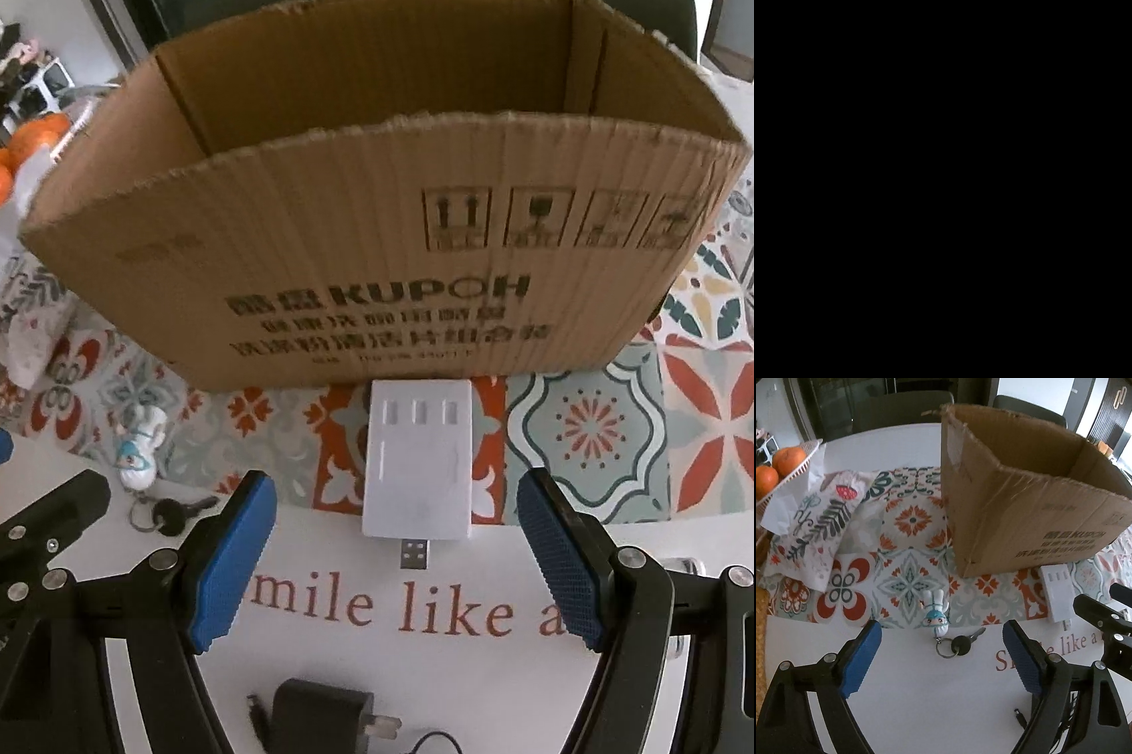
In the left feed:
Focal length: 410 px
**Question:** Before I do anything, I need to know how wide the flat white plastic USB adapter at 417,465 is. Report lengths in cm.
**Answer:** 4.8 cm

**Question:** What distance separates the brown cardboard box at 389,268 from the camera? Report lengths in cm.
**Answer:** 12.0 cm

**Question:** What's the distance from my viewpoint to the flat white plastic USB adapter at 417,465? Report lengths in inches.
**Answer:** 7.1 in

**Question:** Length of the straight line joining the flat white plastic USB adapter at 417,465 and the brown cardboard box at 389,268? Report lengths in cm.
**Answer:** 9.6 cm

